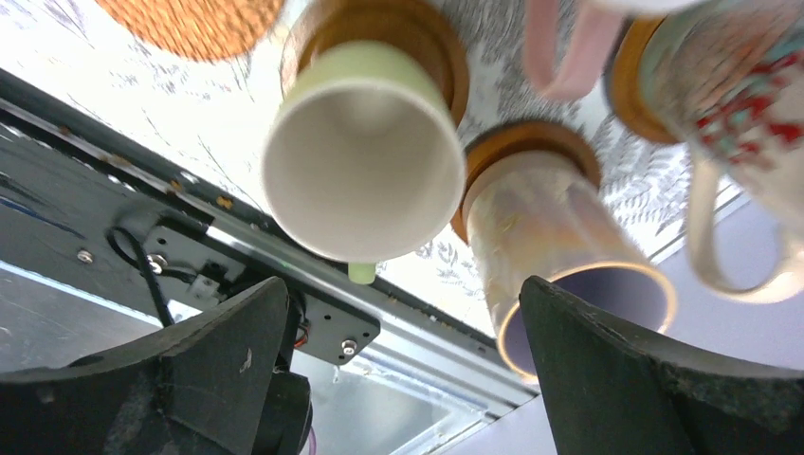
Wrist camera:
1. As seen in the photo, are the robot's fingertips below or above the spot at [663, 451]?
above
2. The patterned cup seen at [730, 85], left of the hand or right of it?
right
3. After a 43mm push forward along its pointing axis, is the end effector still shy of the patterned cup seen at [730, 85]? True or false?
true
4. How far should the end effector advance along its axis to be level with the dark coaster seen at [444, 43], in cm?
14.3cm
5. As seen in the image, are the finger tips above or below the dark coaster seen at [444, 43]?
below
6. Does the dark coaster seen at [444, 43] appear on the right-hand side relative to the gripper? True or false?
true
